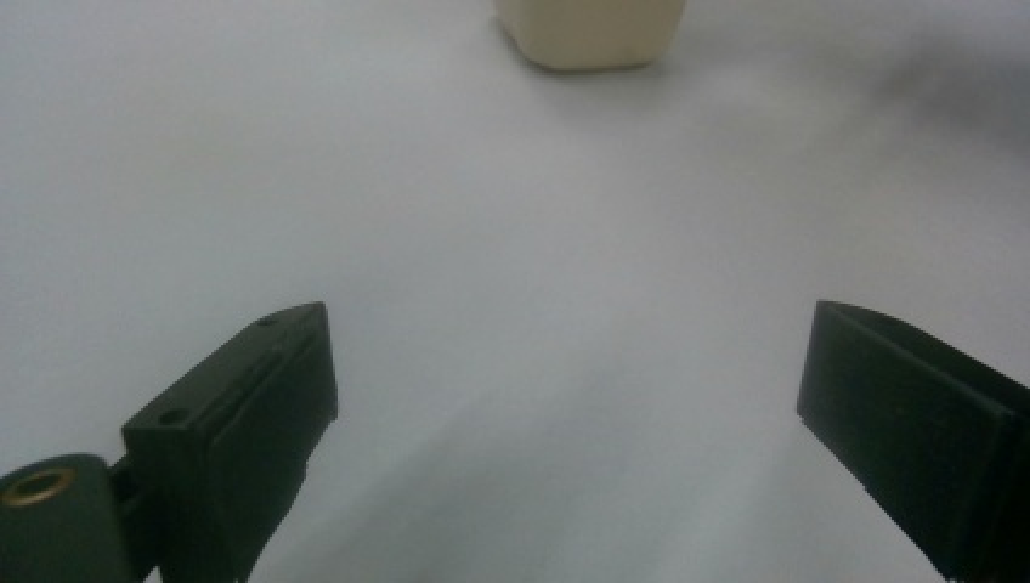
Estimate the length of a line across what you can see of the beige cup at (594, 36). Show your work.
Actual size ≈ 8.2 cm
Opposite edges: (506, 36), (674, 36)
Size in the image = 674 - 506 = 168 px
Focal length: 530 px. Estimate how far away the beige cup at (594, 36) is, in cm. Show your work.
Depth = focal length * actual size / size in the image = 530 * 8.2 / 168 = 25.9 cm
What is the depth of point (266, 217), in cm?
18.0
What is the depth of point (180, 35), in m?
0.25
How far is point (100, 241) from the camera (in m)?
0.17
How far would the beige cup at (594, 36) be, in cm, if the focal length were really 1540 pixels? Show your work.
Depth = focal length * actual size / size in the image = 1540 * 8.2 / 168 = 75.2 cm
